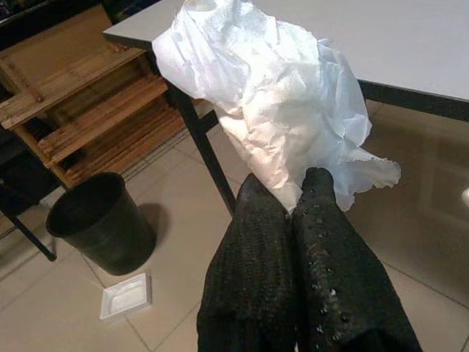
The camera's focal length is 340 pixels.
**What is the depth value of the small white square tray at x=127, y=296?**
approximately 0.982 m

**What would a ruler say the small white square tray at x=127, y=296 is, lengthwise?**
approximately 0.154 m

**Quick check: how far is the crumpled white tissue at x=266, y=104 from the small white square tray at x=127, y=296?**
approximately 1.054 m

